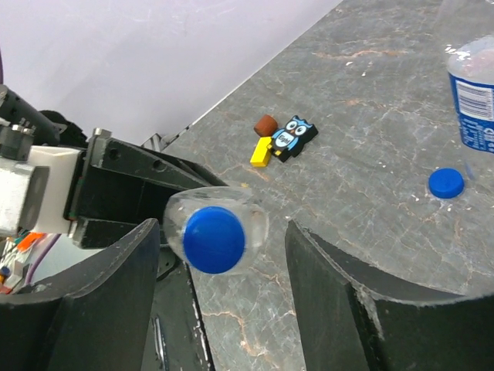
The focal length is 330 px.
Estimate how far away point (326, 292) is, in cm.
9.3
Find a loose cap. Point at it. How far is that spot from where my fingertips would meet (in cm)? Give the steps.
Where the fingertips would meet: at (222, 224), depth: about 15.0 cm
Loose cap: at (446, 183), depth: about 32.8 cm
Ahead = object depth - fingertip depth = 32.8 - 15.0 = 17.8 cm
Right of the fingertips: about 22.0 cm
Down from the fingertips: about -2.0 cm
Distance = sqrt(ahead^2 + right^2 + down^2) = sqrt(17.8^2 + 22.0^2 + (-2.0)^2) = 28.4 cm
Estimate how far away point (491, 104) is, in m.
0.229
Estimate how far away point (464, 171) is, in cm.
33.8
